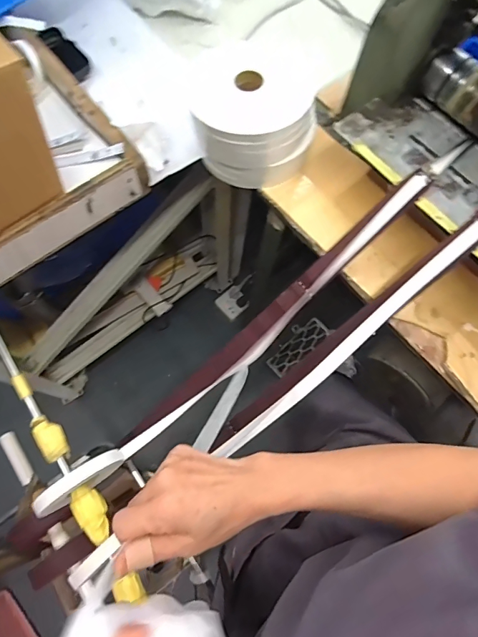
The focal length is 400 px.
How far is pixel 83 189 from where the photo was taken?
1.655 feet

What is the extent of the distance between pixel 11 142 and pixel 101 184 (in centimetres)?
11.3

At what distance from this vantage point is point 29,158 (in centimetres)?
44.9

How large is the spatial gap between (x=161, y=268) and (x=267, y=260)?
13.58 inches

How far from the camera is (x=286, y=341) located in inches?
49.00

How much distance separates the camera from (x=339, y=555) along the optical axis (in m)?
0.315

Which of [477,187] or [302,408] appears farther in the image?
[302,408]

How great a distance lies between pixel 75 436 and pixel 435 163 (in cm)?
113.5

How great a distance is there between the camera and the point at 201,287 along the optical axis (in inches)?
54.34

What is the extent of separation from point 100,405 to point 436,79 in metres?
1.155

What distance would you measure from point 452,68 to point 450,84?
1.8 cm

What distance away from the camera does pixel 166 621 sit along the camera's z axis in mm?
243

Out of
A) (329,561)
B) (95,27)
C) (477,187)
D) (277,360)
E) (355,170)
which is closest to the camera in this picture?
(329,561)

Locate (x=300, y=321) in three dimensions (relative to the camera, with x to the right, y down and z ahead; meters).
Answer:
(0.193, 0.008, 1.253)

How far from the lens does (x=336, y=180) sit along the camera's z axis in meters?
0.593

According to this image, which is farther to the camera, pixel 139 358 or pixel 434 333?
pixel 139 358

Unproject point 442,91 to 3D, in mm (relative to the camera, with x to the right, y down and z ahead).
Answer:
(253, -282, 495)

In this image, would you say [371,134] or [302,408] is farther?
[302,408]

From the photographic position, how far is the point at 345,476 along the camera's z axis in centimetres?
31.0

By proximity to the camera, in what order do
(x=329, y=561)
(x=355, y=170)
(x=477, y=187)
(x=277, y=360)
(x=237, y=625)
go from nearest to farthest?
(x=329, y=561) < (x=237, y=625) < (x=477, y=187) < (x=355, y=170) < (x=277, y=360)

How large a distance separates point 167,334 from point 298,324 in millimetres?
427

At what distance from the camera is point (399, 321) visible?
0.530 m

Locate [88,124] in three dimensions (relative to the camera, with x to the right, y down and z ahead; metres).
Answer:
(-0.216, -0.278, 0.570)
